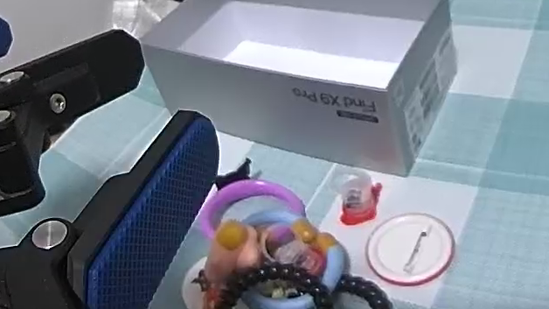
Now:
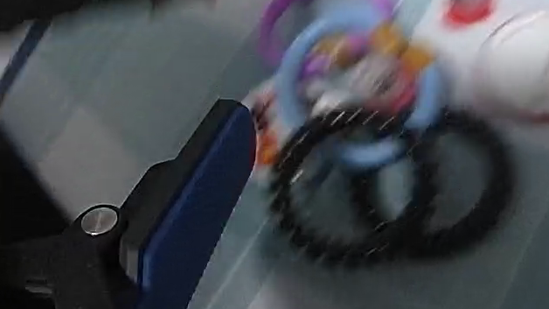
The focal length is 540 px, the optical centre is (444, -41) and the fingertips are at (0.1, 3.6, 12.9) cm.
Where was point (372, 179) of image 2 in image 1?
out of view
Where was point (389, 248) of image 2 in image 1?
out of view
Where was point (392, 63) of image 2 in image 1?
[305, 246]
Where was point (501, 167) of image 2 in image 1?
out of view
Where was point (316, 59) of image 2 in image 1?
[248, 241]
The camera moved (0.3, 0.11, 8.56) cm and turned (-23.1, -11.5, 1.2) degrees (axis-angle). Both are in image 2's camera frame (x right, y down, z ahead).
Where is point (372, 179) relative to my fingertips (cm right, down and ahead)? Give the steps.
In image 1: out of view, so can't triangulate
Depth by eye ~ 15.8 cm
Right of the camera ~ -2.3 cm
Down from the camera ~ 6.9 cm
From the fingertips = (right, down, depth) - fingertips = (-2.3, 6.9, 15.8) - (0.1, 3.6, 12.9) = (-2.4, 3.3, 2.9) cm
Between the fingers? no
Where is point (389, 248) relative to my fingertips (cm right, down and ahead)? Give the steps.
In image 1: out of view, so can't triangulate
Depth by eye ~ 13.5 cm
Right of the camera ~ -1.5 cm
Down from the camera ~ 8.1 cm
From the fingertips = (right, down, depth) - fingertips = (-1.5, 8.1, 13.5) - (0.1, 3.6, 12.9) = (-1.6, 4.5, 0.6) cm
Between the fingers? no
